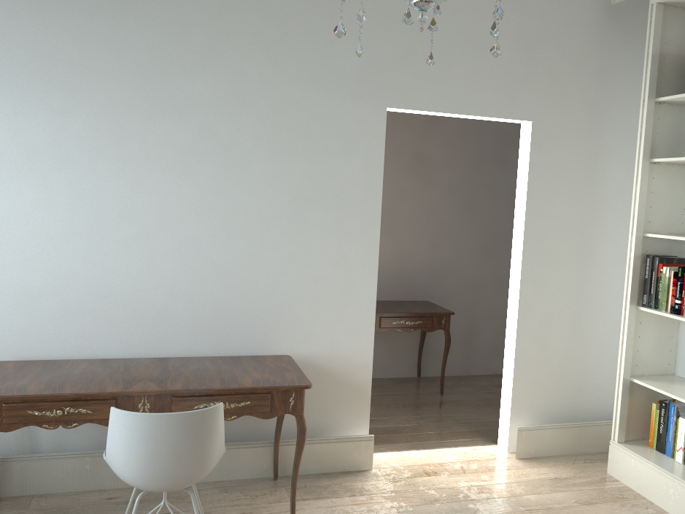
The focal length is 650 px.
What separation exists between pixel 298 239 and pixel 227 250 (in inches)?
14.8

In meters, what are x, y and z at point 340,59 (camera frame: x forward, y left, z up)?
(3.42, 0.01, 1.05)

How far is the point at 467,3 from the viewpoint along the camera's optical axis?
3576mm

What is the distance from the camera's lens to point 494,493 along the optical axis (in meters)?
3.40

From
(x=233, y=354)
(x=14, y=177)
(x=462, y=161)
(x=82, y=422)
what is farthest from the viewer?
(x=462, y=161)

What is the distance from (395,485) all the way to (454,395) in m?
1.73

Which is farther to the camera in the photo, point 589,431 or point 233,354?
point 589,431

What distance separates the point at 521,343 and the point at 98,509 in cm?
246

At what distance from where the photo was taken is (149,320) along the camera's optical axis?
330cm

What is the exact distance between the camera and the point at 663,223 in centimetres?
361

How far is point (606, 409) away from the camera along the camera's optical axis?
13.5ft

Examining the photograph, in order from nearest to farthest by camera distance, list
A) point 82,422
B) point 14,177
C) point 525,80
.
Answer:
point 82,422 < point 14,177 < point 525,80

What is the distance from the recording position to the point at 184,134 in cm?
325

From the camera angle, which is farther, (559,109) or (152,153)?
(559,109)

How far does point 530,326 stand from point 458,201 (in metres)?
1.80

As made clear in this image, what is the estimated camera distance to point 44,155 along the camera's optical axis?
3.09 m

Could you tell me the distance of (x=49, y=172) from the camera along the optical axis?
3.11 metres

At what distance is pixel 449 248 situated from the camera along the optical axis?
5.48 meters

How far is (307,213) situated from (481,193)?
2.48 m

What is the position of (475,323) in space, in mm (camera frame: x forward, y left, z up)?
(5624, -1164, -581)

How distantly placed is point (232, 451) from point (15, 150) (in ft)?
5.98

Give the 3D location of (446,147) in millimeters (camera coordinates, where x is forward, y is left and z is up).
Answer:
(5374, -865, 917)

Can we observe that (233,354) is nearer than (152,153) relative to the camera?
No
